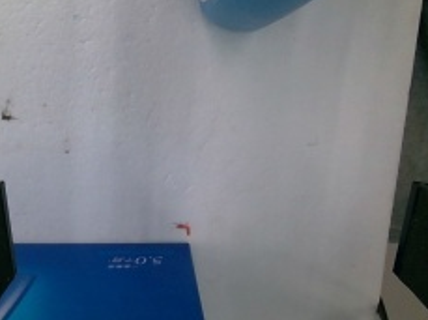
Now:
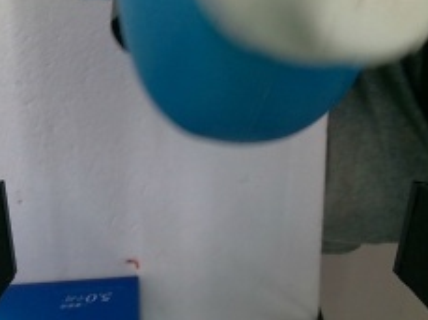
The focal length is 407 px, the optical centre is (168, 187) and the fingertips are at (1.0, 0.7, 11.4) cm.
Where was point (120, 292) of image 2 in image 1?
[171, 258]
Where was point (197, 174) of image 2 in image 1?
[262, 134]
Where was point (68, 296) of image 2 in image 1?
[115, 257]
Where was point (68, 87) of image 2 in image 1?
[130, 25]
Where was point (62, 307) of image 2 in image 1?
[110, 268]
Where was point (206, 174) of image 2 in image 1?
[272, 134]
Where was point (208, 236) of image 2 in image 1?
[268, 205]
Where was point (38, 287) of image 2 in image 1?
[81, 247]
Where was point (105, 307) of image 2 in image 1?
[156, 273]
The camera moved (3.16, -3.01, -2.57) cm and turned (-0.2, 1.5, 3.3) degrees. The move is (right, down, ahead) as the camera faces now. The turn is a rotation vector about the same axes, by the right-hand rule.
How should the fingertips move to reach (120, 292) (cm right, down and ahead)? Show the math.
Same point in image 1: (171, 258)
Lens distortion: small
With the camera's turn undone = (171, 258) rotated by (0.2, -1.5, -3.3) degrees = (164, 257)
Disparity in x = 164 - 120 = 44 px
Pixels from centre = 164 - 168 = -4 px
Depth = (focal length · move right - pixels from centre · move ahead) / disparity = (407 · 3.16 - (-4) · (-2.57)) / 44 = (1286.12 - 10.28) / 44 = 1275.84 / 44 = 29.0 cm
Right of the camera = (x - centre x) · depth / focal length = (120 - 168) · 29.0 / 407 = -3.4 cm
Down from the camera = (y - centre y) · depth / focal length = (292 - 187) · 29.0 / 407 = 7.5 cm
From the fingertips = (right, down, depth) - fingertips = (-3.4, 7.5, 29.0) - (1.0, 0.7, 11.4) = (-4.4, 6.8, 17.6) cm
Between the fingers? no
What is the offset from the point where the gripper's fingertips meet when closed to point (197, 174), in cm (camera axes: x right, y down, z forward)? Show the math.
Same point in image 1: (262, 134)
Lens distortion: small
With the camera's turn undone = (262, 134) rotated by (0.2, -1.5, -3.3) degrees = (248, 128)
Disparity in x = 248 - 197 = 51 px
Pixels from centre = 248 - 168 = 80 px
Depth = (focal length · move right - pixels from centre · move ahead) / disparity = (407 · 3.16 - 80 · (-2.57)) / 51 = (1286.12 - (-205.6)) / 51 = 1491.72 / 51 = 29.2 cm
Right of the camera = (x - centre x) · depth / focal length = (197 - 168) · 29.2 / 407 = 2.1 cm
Down from the camera = (y - centre y) · depth / focal length = (174 - 187) · 29.2 / 407 = -0.9 cm
From the fingertips = (right, down, depth) - fingertips = (2.1, -0.9, 29.2) - (1.0, 0.7, 11.4) = (1.1, -1.6, 17.8) cm
Between the fingers? no
